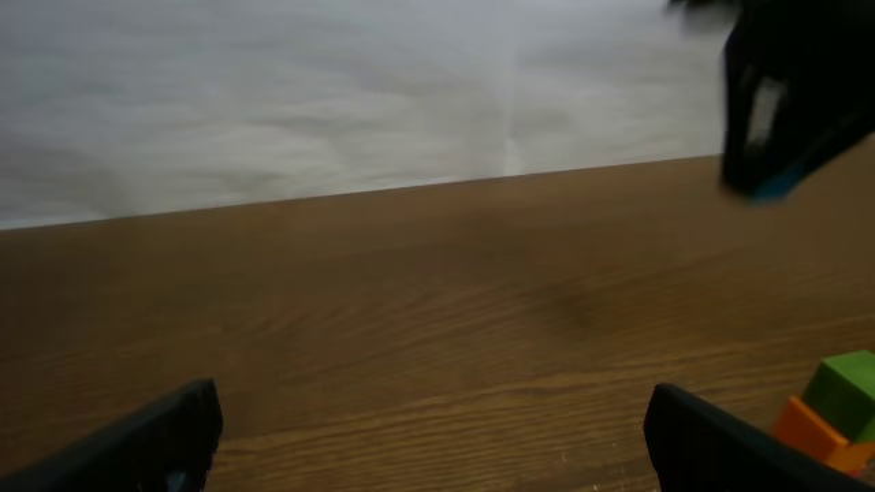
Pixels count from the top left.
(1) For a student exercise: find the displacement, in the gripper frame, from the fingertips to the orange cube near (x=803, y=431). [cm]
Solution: right by 18.9; down by 11.3; forward by 10.3
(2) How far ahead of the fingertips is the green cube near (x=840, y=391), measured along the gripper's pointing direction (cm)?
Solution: 9.9
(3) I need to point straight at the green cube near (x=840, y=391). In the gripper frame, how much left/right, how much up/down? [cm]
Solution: right by 19.1; down by 8.1
